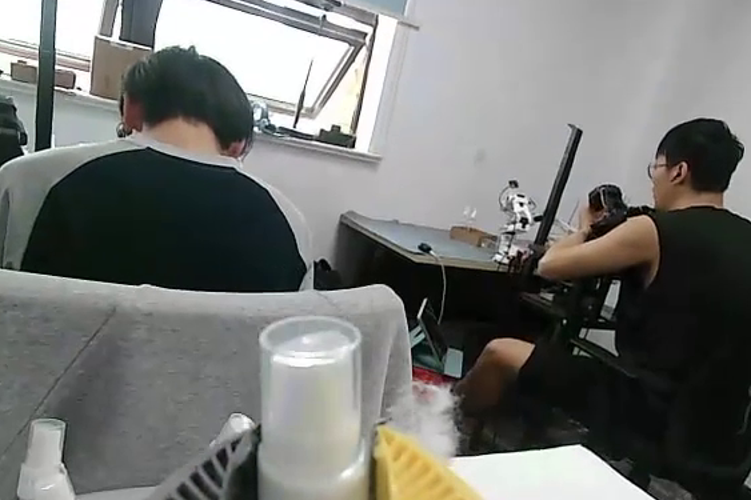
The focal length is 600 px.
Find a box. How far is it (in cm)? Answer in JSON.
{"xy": [115, 56], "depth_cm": 222.5}
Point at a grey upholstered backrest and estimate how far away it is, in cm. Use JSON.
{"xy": [144, 368], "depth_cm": 48.6}
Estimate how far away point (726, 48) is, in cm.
285.8
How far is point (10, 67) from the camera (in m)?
2.160
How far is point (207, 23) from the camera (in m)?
2.418
